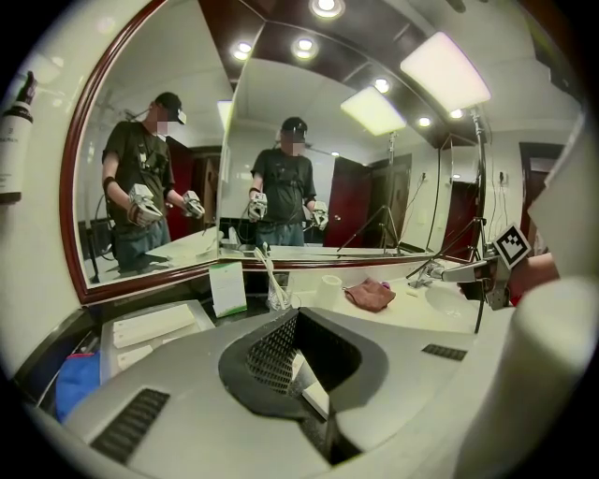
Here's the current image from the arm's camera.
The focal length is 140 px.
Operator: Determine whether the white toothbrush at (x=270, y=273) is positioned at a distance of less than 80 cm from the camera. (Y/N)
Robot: Y.
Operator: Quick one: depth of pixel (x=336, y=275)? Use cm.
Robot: Estimated at 53.8 cm.
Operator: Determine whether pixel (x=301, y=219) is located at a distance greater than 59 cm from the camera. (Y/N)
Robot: Y.
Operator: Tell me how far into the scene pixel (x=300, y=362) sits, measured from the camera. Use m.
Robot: Estimated at 0.235 m.
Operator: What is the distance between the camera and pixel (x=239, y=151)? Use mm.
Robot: Somewhere near 1534 mm.
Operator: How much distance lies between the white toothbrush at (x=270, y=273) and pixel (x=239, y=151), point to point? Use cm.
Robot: Straight line: 177.5 cm.
